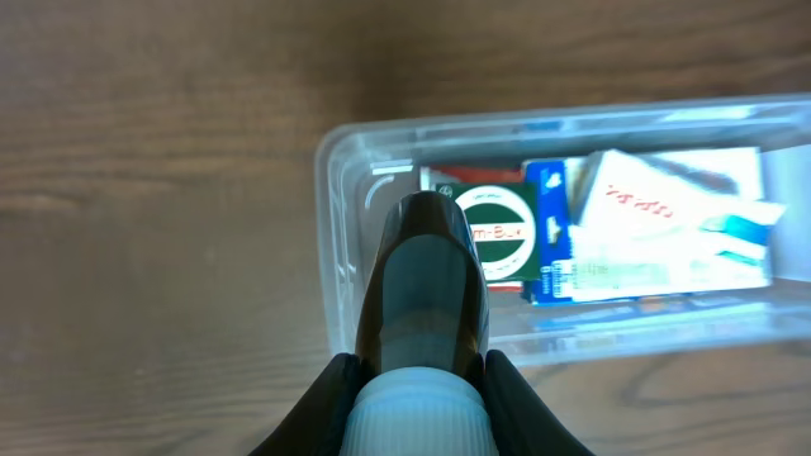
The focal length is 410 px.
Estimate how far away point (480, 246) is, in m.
0.244
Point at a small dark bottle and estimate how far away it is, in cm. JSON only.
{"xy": [425, 285], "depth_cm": 10.0}
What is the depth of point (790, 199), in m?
0.285
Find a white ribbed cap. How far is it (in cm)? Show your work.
Position in the image: (418, 416)
Edges: (352, 411), (484, 411)
Size in pixels = 484 - 352 = 132 px
Real size: about 2.4 cm
Distance from the camera = focal length * real size / size in pixels = 410 * 2.4 / 132 = 7.5 cm
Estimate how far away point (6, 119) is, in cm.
29.8
